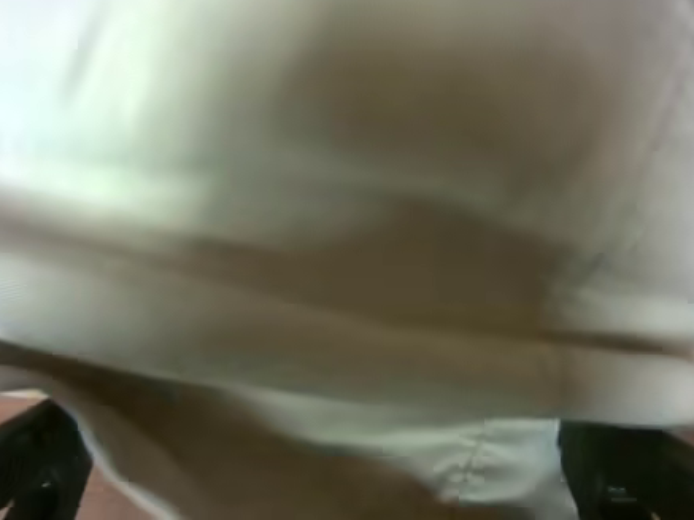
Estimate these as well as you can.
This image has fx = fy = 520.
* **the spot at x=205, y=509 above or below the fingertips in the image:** Below.
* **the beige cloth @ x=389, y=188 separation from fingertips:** 2 in.
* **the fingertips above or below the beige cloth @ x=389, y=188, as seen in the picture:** Below.
